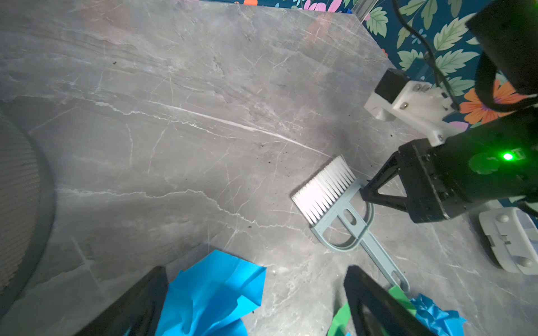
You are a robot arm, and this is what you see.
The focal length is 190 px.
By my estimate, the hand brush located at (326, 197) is 239 mm from the camera.
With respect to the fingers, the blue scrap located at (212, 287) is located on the left.
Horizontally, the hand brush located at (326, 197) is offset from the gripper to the right.
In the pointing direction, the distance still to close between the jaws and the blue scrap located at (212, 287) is 39 mm.
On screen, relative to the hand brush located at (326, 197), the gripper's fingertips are lower.
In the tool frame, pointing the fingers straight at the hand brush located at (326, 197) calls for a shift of 89 mm right and 49 mm down.
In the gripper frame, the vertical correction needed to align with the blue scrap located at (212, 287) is 66 mm down.
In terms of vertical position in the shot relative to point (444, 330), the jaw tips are further up.
